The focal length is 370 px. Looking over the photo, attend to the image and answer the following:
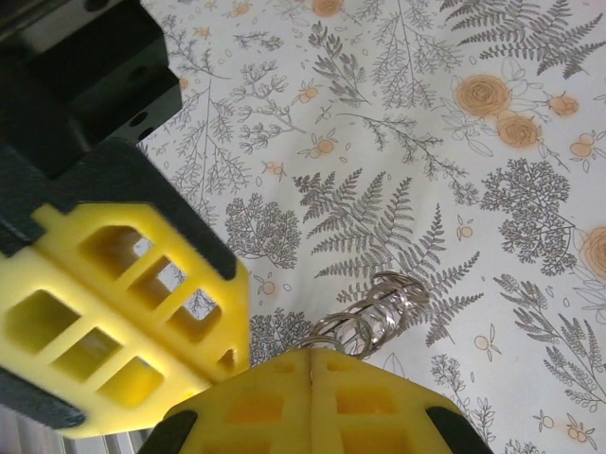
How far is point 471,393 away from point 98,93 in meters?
0.239

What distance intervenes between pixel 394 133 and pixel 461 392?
18.9 centimetres

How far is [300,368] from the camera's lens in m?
0.079

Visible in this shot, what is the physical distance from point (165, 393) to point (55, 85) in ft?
0.244

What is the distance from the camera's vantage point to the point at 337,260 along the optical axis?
0.869ft

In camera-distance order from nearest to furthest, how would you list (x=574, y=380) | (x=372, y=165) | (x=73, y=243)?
(x=73, y=243) → (x=574, y=380) → (x=372, y=165)

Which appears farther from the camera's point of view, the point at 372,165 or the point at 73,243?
the point at 372,165

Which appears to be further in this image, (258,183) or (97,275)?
(258,183)

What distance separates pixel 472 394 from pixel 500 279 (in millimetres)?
74

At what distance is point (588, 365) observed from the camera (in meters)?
0.213

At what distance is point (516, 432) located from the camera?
0.684ft

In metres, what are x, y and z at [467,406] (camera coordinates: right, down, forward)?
(0.096, 0.107, 0.218)

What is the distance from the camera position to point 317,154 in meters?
0.300

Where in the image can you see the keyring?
(379, 310)

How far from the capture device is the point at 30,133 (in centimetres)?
6.4

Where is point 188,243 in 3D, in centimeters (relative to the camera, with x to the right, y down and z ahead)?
(-2.5, 0.4, 7.9)

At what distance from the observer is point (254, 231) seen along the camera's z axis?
286 mm

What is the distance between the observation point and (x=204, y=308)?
27.1cm
